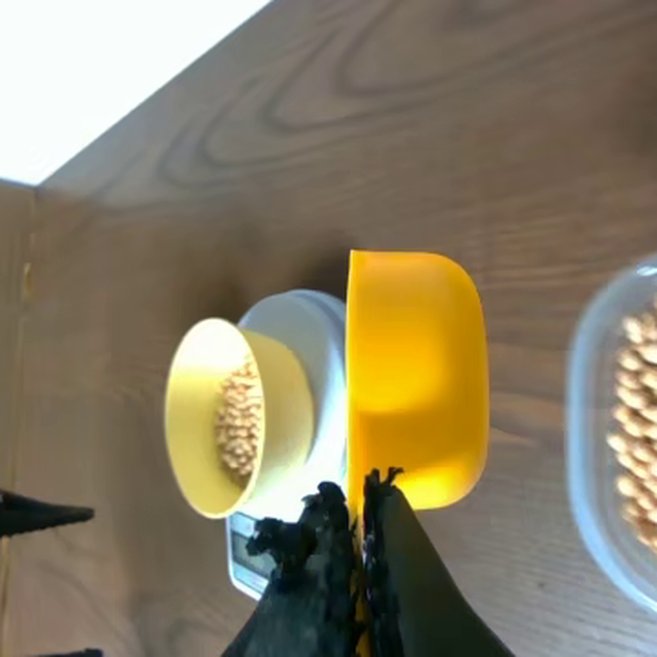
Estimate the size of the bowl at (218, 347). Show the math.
Actual size ≈ 10.9 cm
Edge pixels: (239, 329), (239, 508)
Apparent size = 508 − 329 = 179 px
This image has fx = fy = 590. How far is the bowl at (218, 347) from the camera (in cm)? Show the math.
Depth = focal length × actual size ÷ apparent size = 590 × 10.9 ÷ 179 = 35.9 cm
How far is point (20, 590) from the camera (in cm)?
91.4
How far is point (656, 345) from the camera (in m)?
0.20
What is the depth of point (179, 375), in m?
0.40
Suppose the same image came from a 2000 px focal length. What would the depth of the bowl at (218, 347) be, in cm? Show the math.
Depth = focal length × actual size ÷ apparent size = 2000 × 10.9 ÷ 179 = 121.8 cm
